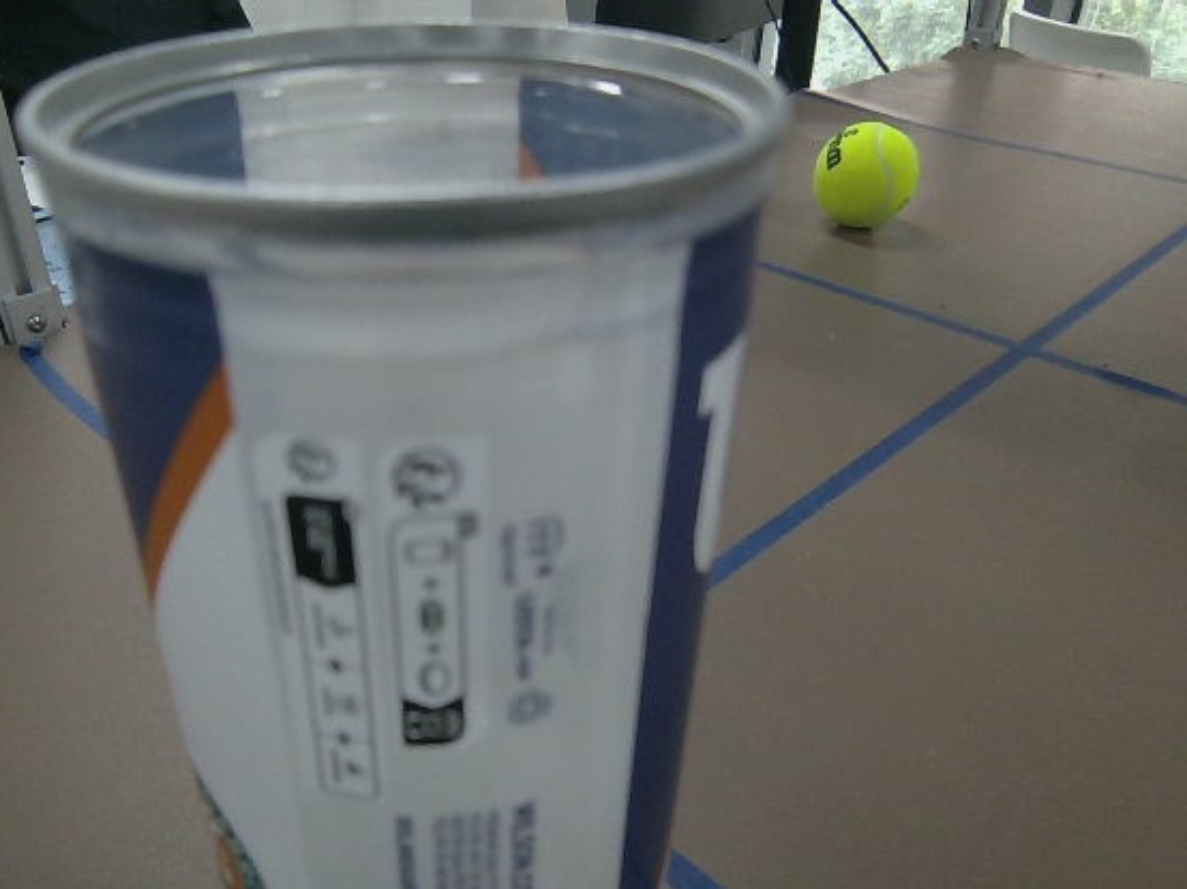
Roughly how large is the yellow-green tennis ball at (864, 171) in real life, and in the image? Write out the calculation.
Real size ≈ 6.5 cm
Opposite edges: (833, 140), (901, 208)
Size in the image = √((901 − 833)² + (208 − 140)²) = 96 px
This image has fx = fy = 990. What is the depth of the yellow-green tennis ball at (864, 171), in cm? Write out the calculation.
Depth = focal length × real size ÷ size in the image = 990 × 6.5 ÷ 96 = 67.0 cm
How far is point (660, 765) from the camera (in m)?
0.127
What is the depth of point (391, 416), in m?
0.081
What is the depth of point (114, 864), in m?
0.273
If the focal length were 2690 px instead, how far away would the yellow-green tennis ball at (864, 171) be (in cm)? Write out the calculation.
Depth = focal length × real size ÷ size in the image = 2690 × 6.5 ÷ 96 = 182.1 cm
